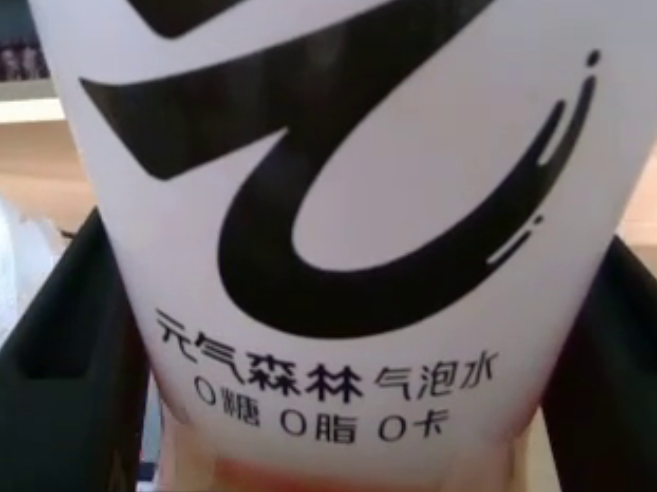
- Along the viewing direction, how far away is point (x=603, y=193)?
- about 6.9 cm
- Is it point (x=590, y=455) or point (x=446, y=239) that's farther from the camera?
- point (x=590, y=455)
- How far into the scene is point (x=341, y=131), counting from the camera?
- about 5.8 cm
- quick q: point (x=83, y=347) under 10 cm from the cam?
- yep
